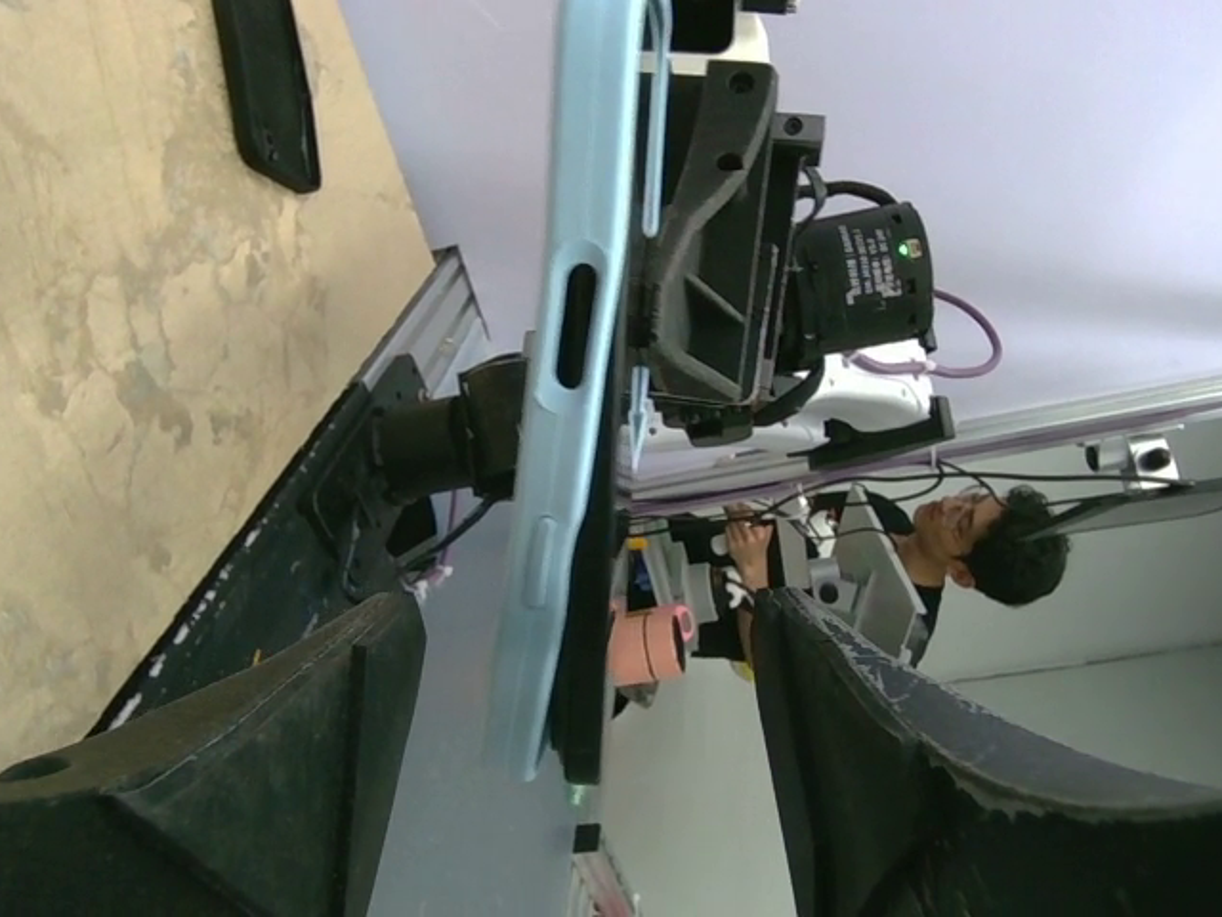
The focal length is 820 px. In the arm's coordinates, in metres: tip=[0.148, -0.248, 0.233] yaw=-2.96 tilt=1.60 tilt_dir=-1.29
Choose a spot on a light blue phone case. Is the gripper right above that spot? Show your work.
Light blue phone case: at (566, 384)
Spot straight below the gripper: left of the image
Offset right in the image ~ -0.044 m, ignoring height (the point only appears right of the landing spot because of the viewpoint)
Offset up in the image ~ 0.005 m
Image right, in the arm's axes = (cos(yaw), sin(yaw)) = (cos(-2.96), sin(-2.96)) = (-0.984, -0.181)
Image up, in the arm's axes = (-sin(yaw), cos(yaw)) = (0.181, -0.984)
Move = offset right * image right + offset up * image up = -0.044 * (-0.984, -0.181) + 0.005 * (0.181, -0.984) = (0.044, 0.003) m
Target = tip + move = (0.148, -0.248) + (0.044, 0.003) = (0.192, -0.245) m
Length of the move = sqrt(0.044**2 + 0.003**2) = 0.044 m
Lined up (within 0.02 m)? 0.044 >= 0.02, so no
